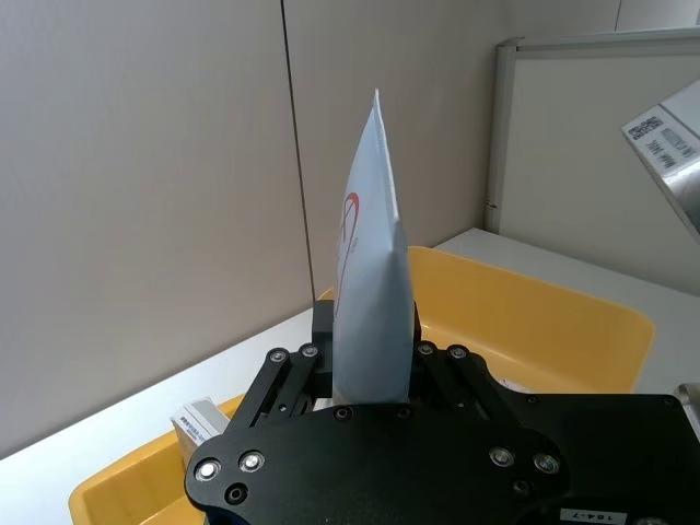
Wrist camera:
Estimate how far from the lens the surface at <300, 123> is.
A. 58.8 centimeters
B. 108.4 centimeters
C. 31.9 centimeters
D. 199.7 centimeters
A.
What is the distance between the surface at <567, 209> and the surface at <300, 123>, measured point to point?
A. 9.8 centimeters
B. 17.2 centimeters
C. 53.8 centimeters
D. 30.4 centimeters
C.
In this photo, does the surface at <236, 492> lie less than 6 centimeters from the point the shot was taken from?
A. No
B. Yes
A.
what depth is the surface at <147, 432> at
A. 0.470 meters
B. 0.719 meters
A.
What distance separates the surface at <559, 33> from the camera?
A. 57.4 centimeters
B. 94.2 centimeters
B.
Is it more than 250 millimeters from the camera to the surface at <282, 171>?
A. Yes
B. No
A.
